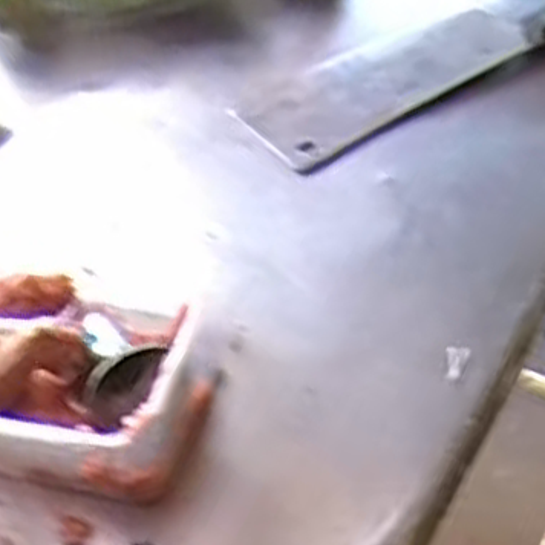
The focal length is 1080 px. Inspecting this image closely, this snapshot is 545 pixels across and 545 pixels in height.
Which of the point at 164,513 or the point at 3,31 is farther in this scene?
the point at 3,31

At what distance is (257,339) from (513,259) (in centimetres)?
16.3

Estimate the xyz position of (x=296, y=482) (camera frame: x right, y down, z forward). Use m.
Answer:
(0.013, 0.110, 0.574)

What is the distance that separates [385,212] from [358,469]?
18.4cm

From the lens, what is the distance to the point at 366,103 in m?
0.762

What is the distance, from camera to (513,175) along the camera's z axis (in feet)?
2.364

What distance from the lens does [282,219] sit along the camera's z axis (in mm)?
678

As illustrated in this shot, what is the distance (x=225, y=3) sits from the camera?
37.03 inches

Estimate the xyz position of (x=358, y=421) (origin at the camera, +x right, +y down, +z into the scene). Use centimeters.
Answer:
(4.7, 8.0, 58.7)

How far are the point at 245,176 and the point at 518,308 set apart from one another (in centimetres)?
20.1

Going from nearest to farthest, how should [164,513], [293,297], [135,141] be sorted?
1. [164,513]
2. [293,297]
3. [135,141]

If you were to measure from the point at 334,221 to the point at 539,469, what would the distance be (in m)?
0.727

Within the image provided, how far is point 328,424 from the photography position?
0.588m

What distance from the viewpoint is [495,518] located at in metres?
1.324

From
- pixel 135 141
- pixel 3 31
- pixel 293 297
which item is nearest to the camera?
pixel 293 297

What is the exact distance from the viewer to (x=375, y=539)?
1.759ft

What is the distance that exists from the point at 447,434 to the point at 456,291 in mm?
103

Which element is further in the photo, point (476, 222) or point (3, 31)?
point (3, 31)

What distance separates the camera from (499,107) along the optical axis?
75.2 cm

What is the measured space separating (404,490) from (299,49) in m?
0.484

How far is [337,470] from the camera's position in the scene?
57.2 cm

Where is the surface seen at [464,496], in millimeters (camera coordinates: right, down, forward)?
(234, 272, 1327)

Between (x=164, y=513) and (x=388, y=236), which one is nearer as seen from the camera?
(x=164, y=513)
